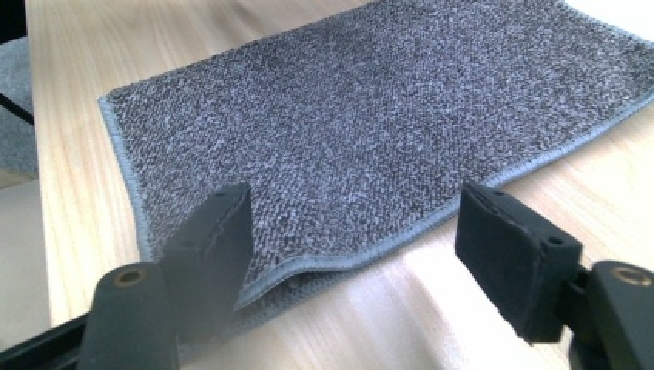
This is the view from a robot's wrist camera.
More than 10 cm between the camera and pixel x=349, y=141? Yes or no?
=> Yes
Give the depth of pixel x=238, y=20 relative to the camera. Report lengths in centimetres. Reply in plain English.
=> The depth of pixel x=238, y=20 is 23.7 cm.
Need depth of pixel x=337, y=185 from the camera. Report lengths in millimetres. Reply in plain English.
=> Relative to the camera, pixel x=337, y=185 sits at a depth of 149 mm.
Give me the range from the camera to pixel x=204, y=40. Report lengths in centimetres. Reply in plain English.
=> The z-distance from the camera to pixel x=204, y=40 is 22.6 cm.
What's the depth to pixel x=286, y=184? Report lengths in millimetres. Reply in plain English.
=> The distance from the camera to pixel x=286, y=184 is 149 mm.
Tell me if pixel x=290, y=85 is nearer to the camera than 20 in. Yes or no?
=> Yes
